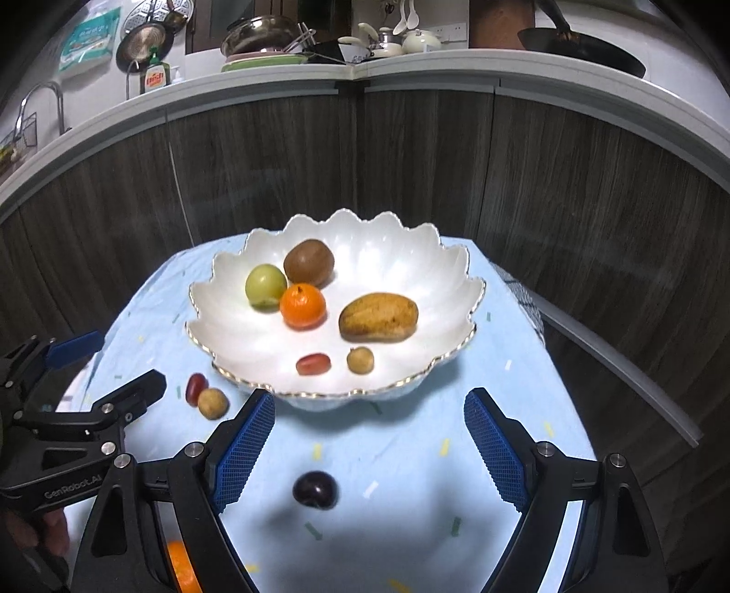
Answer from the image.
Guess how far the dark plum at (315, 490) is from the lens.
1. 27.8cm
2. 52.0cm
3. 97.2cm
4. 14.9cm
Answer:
4. 14.9cm
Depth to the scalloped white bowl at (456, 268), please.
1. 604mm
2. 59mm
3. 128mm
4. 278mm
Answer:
4. 278mm
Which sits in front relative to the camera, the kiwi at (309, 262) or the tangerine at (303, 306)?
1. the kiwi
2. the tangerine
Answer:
2. the tangerine
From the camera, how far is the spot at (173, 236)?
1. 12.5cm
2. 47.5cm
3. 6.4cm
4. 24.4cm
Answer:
2. 47.5cm
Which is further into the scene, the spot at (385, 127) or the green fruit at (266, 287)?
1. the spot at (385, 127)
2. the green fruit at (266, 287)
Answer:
1. the spot at (385, 127)
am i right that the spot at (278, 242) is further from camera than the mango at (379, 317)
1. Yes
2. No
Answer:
1. Yes
